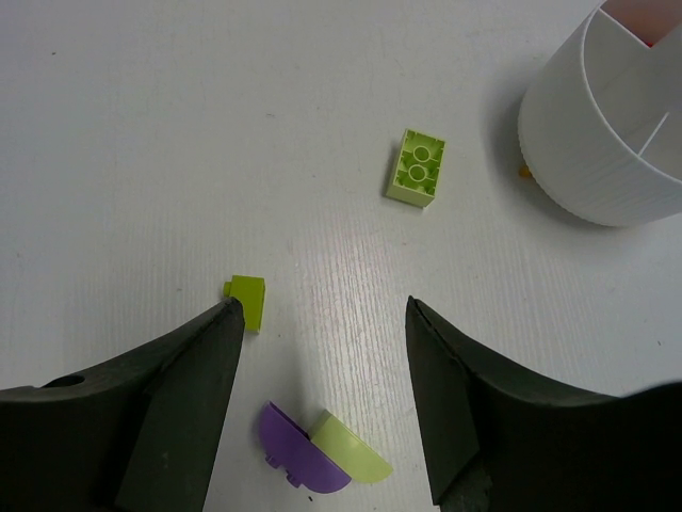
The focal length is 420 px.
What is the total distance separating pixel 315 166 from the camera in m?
0.309

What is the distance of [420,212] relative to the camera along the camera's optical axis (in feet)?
1.027

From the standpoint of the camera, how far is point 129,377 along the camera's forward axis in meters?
0.080

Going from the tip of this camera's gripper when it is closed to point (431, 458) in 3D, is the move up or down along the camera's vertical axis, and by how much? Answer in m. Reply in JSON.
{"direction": "down", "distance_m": 0.035}

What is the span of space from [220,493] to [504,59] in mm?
398

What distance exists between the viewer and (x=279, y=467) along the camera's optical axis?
25.7 centimetres

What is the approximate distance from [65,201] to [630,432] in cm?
32.2

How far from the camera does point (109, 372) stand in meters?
0.082

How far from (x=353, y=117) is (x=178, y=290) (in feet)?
0.597

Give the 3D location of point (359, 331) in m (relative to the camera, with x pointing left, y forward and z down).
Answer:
(-0.012, 0.285, 0.047)

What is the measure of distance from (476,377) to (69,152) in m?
0.310

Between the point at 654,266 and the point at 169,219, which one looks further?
the point at 654,266

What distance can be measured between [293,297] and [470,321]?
12.7 centimetres

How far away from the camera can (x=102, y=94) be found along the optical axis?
11.72 inches

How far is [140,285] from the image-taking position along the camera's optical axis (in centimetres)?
27.0

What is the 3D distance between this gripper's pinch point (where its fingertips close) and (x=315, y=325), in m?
0.135

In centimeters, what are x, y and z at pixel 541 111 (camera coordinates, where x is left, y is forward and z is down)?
(-13.8, 28.5, -10.4)

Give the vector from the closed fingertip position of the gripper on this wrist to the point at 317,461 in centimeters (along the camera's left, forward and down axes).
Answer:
(0.7, 8.3, 9.5)

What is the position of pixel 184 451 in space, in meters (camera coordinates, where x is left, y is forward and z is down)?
(0.036, 0.096, 0.044)

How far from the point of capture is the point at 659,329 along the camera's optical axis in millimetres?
320

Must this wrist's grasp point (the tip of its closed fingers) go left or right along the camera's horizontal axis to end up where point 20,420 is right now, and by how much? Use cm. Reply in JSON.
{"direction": "left", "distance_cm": 3.0}

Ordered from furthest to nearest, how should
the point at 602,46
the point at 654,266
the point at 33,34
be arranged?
the point at 654,266
the point at 33,34
the point at 602,46

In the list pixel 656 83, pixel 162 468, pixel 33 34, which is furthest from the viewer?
pixel 33 34

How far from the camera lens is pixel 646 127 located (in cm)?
25.8

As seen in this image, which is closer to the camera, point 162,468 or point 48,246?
point 162,468

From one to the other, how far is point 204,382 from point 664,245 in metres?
0.381

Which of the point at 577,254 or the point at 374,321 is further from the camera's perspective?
the point at 577,254
